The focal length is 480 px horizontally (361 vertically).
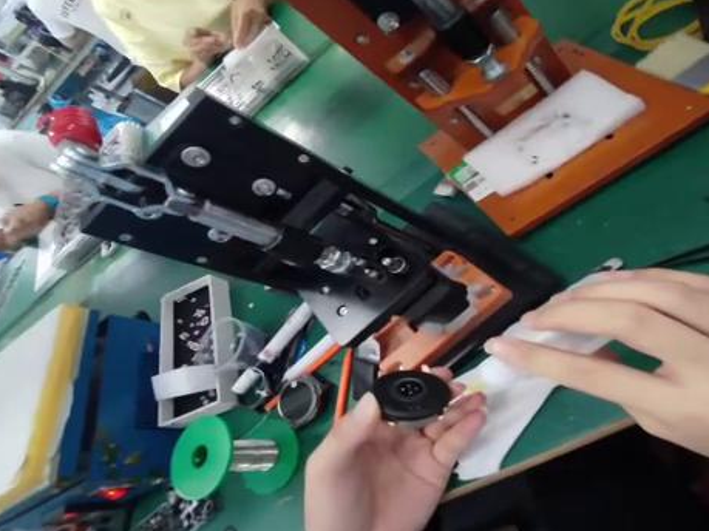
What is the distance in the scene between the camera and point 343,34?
0.281m

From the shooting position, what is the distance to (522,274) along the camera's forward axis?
0.316 m

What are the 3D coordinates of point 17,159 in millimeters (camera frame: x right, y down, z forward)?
(-756, -320, 1146)

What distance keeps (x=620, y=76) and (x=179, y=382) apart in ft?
1.684

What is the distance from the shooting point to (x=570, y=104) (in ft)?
1.084

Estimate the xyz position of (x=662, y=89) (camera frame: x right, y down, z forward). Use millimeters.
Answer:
(207, -157, 302)

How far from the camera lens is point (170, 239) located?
0.277 meters

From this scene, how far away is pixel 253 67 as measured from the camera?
0.799 metres

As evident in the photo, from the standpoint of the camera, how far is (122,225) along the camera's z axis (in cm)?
26.1

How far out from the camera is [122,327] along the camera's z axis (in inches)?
22.40

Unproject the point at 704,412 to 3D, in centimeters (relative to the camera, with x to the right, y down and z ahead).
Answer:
(12.5, 7.0, 16.4)

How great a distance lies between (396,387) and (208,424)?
19.9 centimetres

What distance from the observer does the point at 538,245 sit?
33.3cm

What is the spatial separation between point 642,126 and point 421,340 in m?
0.240

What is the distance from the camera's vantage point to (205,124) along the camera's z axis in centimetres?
23.7
